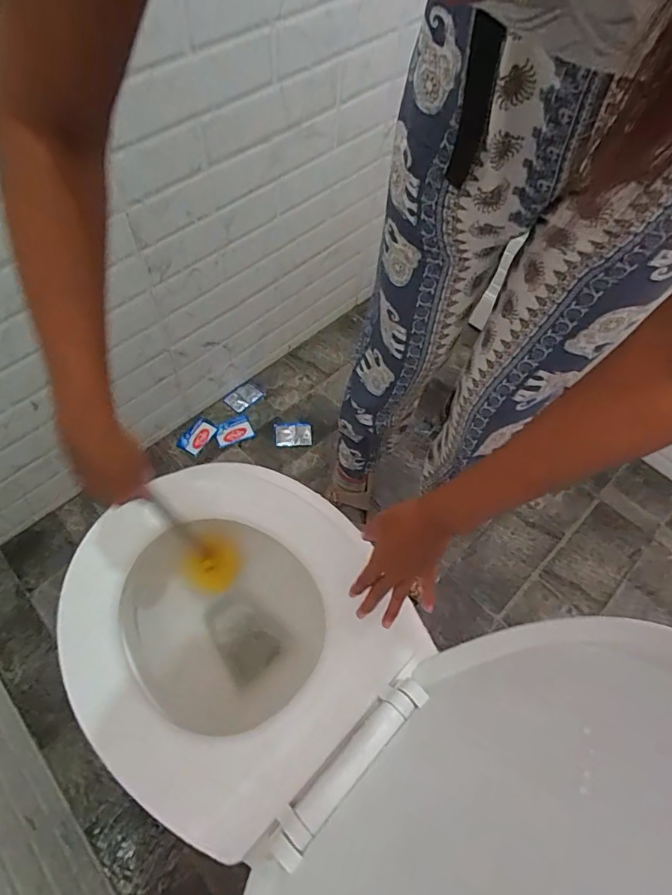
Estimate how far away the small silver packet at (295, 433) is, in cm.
117.2
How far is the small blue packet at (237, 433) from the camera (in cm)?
116.4
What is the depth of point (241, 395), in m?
1.208
